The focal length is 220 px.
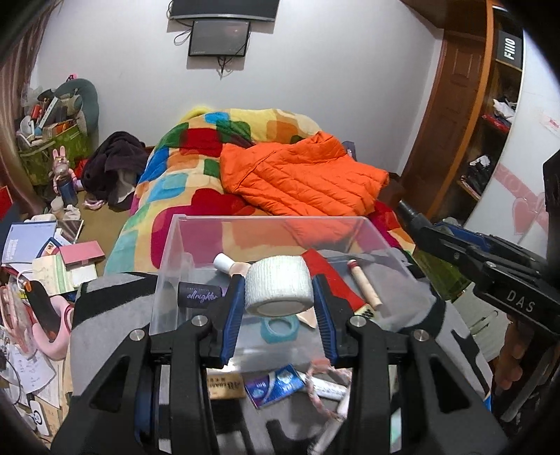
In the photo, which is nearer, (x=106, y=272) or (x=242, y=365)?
(x=242, y=365)

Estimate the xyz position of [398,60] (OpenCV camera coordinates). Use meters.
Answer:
(1.118, -1.565, 1.343)

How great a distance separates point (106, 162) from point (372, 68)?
204.1 cm

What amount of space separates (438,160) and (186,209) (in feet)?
7.403

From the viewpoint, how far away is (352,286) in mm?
282

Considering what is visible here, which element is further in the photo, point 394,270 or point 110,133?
point 110,133

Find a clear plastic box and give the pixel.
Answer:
(245, 224)

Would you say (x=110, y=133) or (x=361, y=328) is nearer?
(x=361, y=328)

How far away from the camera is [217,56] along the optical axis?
112.6 centimetres

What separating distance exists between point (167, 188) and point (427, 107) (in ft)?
8.134

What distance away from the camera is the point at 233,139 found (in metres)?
0.748

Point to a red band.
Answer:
(352, 265)

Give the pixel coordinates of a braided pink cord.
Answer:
[311, 392]

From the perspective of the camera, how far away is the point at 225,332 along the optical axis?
72 millimetres

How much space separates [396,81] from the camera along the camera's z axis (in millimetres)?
1498

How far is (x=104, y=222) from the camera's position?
62.0 centimetres

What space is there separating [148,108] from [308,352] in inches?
69.84

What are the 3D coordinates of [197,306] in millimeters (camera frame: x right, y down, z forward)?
(-80, 78, 188)

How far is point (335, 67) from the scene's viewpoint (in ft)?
4.457

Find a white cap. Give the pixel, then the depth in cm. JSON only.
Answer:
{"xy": [228, 263], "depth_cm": 25.6}

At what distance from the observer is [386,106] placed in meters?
1.685

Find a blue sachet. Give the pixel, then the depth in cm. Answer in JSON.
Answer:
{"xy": [273, 385], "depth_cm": 15.4}
